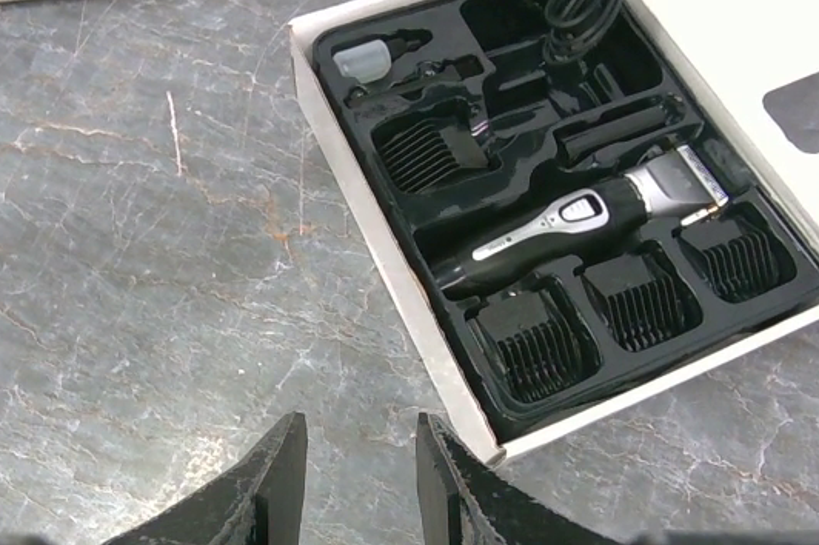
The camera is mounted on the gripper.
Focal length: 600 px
Question: Would you need to add to the white box at (x=699, y=17)'s x-coordinate to reach the centre's x?
Answer: no

Question: The white box at (x=699, y=17) should sit in the middle of the final image. Trimming is not allowed, only adding canvas: which side, right or left?
Answer: right

